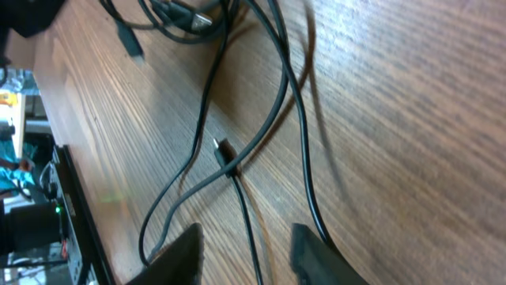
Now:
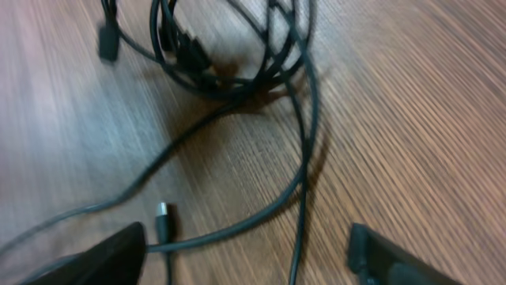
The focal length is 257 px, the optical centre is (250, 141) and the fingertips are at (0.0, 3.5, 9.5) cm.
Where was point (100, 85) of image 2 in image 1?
[153, 85]
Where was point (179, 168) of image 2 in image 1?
[216, 108]
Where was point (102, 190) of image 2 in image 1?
[183, 156]
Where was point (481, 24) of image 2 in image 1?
out of view
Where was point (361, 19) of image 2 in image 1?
out of view
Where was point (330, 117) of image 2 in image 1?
out of view
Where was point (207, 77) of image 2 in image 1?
[199, 24]
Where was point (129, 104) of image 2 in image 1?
[172, 86]
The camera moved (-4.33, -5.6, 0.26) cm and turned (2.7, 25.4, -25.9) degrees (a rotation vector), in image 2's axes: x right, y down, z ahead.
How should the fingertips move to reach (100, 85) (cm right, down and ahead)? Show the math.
In image 1: (153, 85)
Lens distortion: small
Without the rotation = (153, 85) rotated by (-2.7, -25.4, 25.9) degrees = (40, 6)
Disparity in y = 6 - 85 = -79 px
Pixels from centre = 6 - 141 = -135 px
Depth = (focal length * move down - pixels from centre * move ahead) / disparity = (257 * (-5.6) - (-135) * 0.26) / (-79) = (-1439.2 - (-35.1)) / (-79) = -1404.1 / (-79) = 17.8 cm
Right of the camera = (x - centre x) * depth / focal length = (100 - 250) * 17.8 / 257 = -10.4 cm
Down from the camera = (y - centre y) * depth / focal length = (85 - 141) * 17.8 / 257 = -3.9 cm
Offset = (right, down, depth) - fingertips = (-10.4, -3.9, 17.8) - (0.0, 3.5, 9.5) = (-10.4, -7.4, 8.3) cm
Between the fingers? no
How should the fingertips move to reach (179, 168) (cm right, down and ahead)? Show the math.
In image 1: (216, 108)
Lens distortion: small
Without the rotation = (216, 108) rotated by (-2.7, -25.4, 25.9) degrees = (109, 74)
Disparity in y = 74 - 168 = -94 px
Pixels from centre = 74 - 141 = -67 px
Depth = (focal length * move down - pixels from centre * move ahead) / disparity = (257 * (-5.6) - (-67) * 0.26) / (-94) = (-1439.2 - (-17.42)) / (-94) = -1421.78 / (-94) = 15.1 cm
Right of the camera = (x - centre x) * depth / focal length = (179 - 250) * 15.1 / 257 = -4.2 cm
Down from the camera = (y - centre y) * depth / focal length = (168 - 141) * 15.1 / 257 = 1.6 cm
Offset = (right, down, depth) - fingertips = (-4.2, 1.6, 15.1) - (0.0, 3.5, 9.5) = (-4.2, -1.9, 5.6) cm
Between the fingers? no
